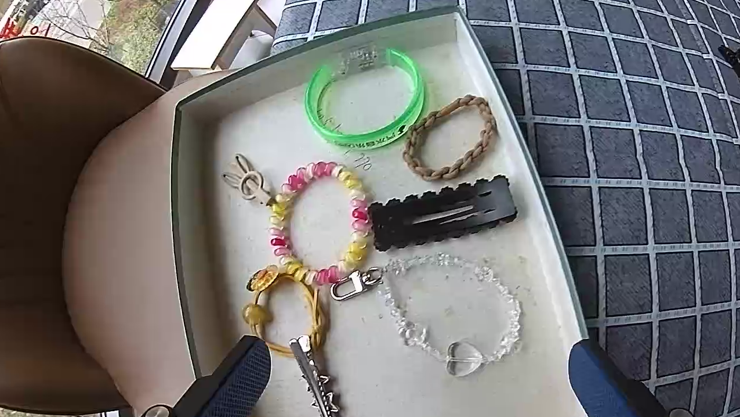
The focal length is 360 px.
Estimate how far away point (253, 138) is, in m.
0.225
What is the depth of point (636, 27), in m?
0.224
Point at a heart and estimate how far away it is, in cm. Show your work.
Position in the image: (463, 357)
Endpoints: (446, 358), (483, 358)
Span in pixels = 483 - 446 = 37 px
Actual span ~ 2.0 cm
Distance from the camera = focal length * actual span / span in pixels = 360 * 2.0 / 37 = 19.5 cm
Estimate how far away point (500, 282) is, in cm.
19.5
